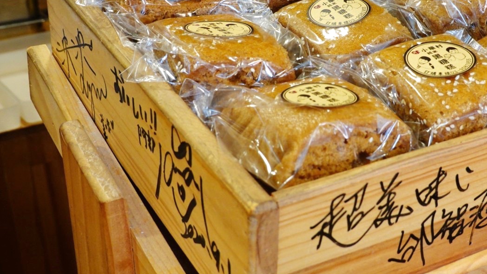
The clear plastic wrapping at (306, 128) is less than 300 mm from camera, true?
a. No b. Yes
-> a
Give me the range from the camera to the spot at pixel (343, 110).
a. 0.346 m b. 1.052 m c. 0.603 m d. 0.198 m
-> c
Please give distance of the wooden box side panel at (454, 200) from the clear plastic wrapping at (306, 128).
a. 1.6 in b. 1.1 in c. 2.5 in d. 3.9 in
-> d
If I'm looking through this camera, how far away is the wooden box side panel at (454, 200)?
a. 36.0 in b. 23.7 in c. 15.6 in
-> b
